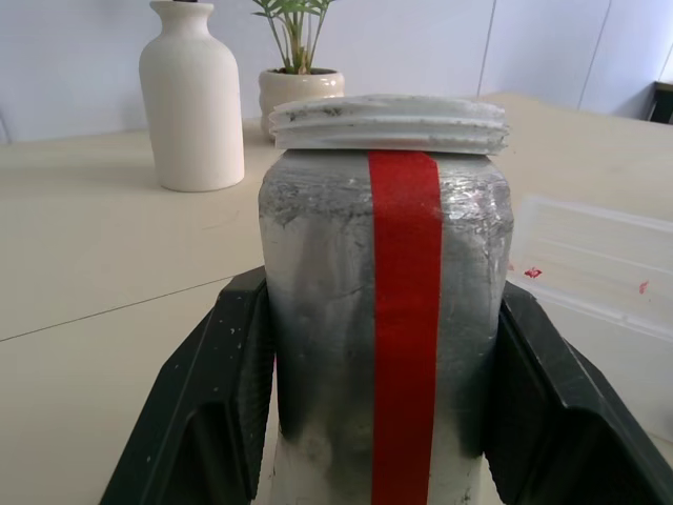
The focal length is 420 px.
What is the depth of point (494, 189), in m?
0.065
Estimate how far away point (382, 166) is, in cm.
6.4
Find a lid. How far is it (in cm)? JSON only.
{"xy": [372, 121], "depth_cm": 6.3}
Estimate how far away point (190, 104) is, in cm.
33.1
